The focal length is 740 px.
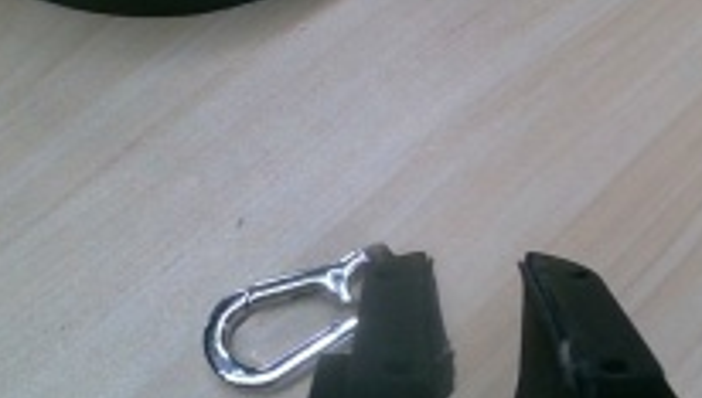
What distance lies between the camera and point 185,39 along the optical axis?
7.47 inches

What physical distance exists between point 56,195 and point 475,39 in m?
0.111

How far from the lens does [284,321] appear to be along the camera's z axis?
0.171 meters

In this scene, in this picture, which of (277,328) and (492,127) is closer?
(277,328)

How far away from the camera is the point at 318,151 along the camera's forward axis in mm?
184

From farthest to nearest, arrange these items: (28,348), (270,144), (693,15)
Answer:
(693,15) > (270,144) > (28,348)

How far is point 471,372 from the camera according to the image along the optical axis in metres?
0.172

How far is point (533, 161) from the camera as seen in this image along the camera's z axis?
190mm

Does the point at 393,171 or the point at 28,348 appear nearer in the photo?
the point at 28,348

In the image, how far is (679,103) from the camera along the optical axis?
0.655 feet

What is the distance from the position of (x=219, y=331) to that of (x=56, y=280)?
38 millimetres

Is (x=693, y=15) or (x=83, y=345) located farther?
(x=693, y=15)

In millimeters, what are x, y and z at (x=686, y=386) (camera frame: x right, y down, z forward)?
(83, 46, 175)

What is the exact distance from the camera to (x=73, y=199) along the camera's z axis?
0.175 meters

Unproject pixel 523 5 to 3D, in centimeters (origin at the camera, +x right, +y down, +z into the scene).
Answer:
(4.7, -5.2, 20.4)

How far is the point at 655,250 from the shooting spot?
186 mm

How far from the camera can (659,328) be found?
179 millimetres

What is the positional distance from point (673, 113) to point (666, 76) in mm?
11

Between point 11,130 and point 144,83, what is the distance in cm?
3.2

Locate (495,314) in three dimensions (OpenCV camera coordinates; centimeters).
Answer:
(3.5, 2.8, 17.6)

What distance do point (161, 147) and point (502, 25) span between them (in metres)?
0.094

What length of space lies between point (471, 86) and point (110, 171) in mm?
92

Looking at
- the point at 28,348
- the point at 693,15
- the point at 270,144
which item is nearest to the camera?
the point at 28,348
